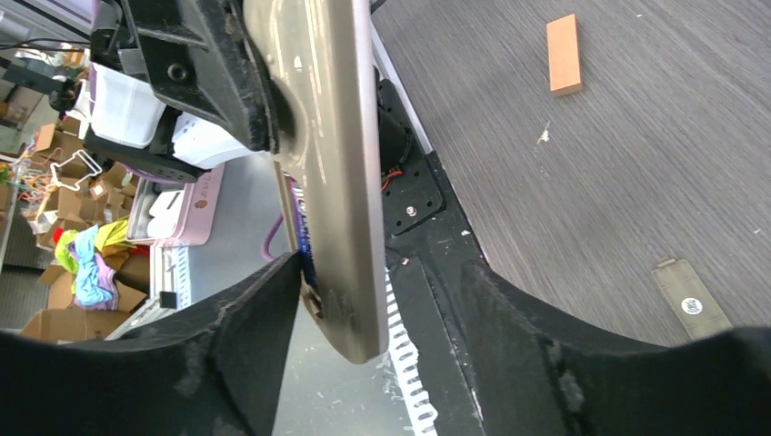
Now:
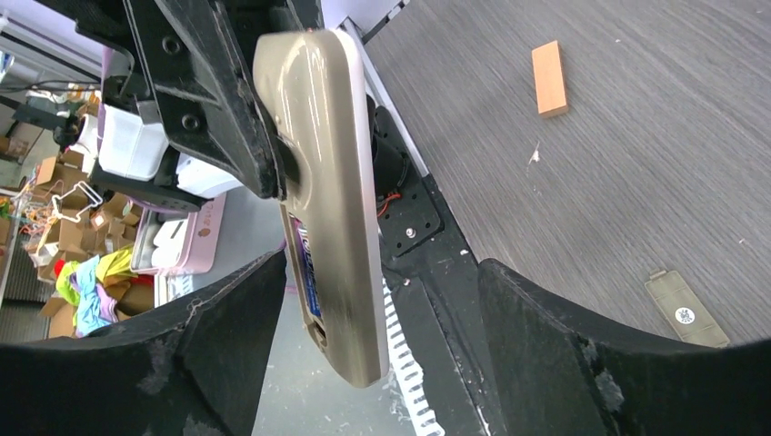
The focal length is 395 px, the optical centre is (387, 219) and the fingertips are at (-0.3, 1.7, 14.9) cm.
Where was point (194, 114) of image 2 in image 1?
[181, 64]
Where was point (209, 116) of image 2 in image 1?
[197, 64]
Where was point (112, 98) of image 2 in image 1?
[100, 55]
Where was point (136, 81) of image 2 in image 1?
[124, 34]
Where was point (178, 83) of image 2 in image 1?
[163, 25]
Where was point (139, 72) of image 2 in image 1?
[125, 22]
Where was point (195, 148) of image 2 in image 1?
[182, 99]
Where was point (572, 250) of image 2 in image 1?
[578, 234]
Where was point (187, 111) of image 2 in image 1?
[174, 60]
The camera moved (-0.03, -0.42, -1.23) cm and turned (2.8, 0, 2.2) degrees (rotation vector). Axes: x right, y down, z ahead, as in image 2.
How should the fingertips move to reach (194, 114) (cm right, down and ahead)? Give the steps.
Same point in image 1: (181, 64)
Lens distortion: small, but the point shifts too little to triangulate reliably
Depth ≈ 16.5 cm
Right of the camera = (x - centre x) × depth / focal length = (194 - 387) × 16.5 / 395 = -8.1 cm
Down from the camera = (y - centre y) × depth / focal length = (114 - 219) × 16.5 / 395 = -4.4 cm
From the fingertips = (right, down, depth) - fingertips = (-8.1, -4.4, 16.5) - (-0.3, 1.7, 14.9) = (-7.8, -6.1, 1.6) cm
Between the fingers? no
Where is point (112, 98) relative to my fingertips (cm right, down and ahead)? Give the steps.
Same point in image 1: (100, 55)
Lens distortion: small, but the point shifts too little to triangulate reliably
Depth ≈ 27.7 cm
Right of the camera ≈ -19.6 cm
Down from the camera ≈ -8.6 cm
From the fingertips = (right, down, depth) - fingertips = (-19.6, -8.6, 27.7) - (-0.3, 1.7, 14.9) = (-19.3, -10.3, 12.8) cm
Between the fingers? no
